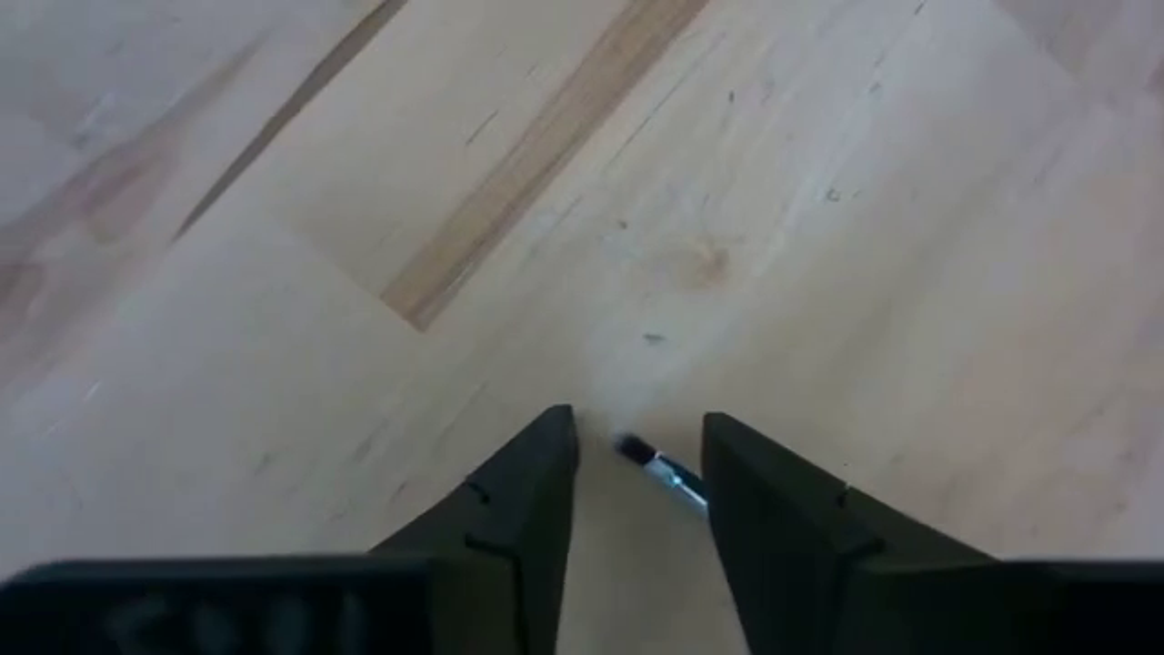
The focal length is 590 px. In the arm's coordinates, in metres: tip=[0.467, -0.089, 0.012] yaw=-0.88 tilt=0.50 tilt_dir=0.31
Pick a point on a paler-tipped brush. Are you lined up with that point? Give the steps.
Paler-tipped brush: pixel (664, 470)
Where the gripper would land: (641, 435)
Offset right in the picture: about 0.003 m
Offset up in the picture: about -0.006 m
Picture right, in the arm's axes = (cos(yaw), sin(yaw)) = (cos(-0.88), sin(-0.88)) = (0.637, -0.771)
Picture up, in the arm's axes = (-sin(yaw), cos(yaw)) = (0.771, 0.637)
Move = offset right * picture right + offset up * picture up = 0.003 * (0.637, -0.771) + (-0.006) * (0.771, 0.637) = (-0.003, -0.006) m
Target = tip + move = (0.467, -0.089) + (-0.003, -0.006) = (0.464, -0.095) m
Distance to move = sqrt((-0.003)^2 + (-0.006)^2) = 0.007 m
Lined up (within 0.02 m)? 0.007 < 0.02, so yes
